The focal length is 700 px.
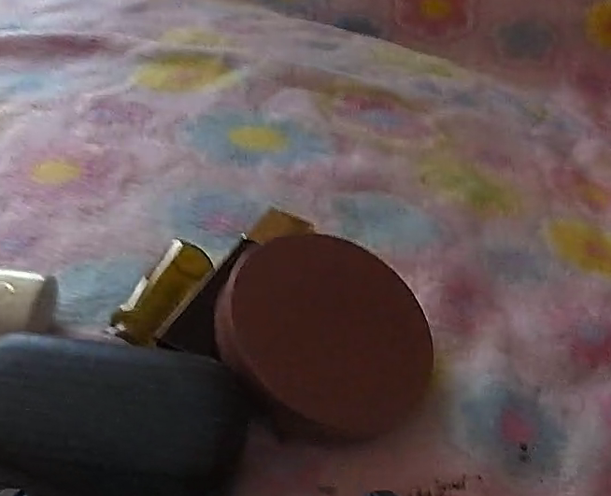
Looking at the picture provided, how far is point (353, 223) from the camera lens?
0.950ft

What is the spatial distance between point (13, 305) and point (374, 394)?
11.9cm

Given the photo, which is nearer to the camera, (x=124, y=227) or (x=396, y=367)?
(x=396, y=367)

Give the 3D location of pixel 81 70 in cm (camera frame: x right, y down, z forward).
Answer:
(-12.5, -10.5, 37.9)

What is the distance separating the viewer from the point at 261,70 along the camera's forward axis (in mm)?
384

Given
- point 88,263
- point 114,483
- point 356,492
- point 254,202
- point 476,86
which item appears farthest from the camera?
point 476,86

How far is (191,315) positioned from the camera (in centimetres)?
21.7

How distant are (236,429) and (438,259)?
13.2cm

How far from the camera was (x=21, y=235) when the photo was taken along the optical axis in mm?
266

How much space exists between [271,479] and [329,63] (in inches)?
11.22

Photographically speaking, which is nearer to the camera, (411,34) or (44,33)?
(44,33)

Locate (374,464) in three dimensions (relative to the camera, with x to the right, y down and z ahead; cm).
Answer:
(2.2, 6.5, 20.6)

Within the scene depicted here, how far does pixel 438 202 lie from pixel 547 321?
77 mm

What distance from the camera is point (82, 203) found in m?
0.28

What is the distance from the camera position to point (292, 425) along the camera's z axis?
0.20m

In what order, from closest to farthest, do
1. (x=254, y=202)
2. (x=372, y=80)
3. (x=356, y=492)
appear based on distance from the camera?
(x=356, y=492) < (x=254, y=202) < (x=372, y=80)

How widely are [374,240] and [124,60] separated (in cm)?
19.9

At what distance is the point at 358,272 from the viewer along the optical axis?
234 mm

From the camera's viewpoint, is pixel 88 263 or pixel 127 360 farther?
pixel 88 263

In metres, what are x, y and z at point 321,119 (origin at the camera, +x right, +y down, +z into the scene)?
(0.009, -0.066, 0.354)

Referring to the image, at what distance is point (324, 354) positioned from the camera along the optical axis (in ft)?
0.69

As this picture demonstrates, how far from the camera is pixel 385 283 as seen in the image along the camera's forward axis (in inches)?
9.27

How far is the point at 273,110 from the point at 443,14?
251mm
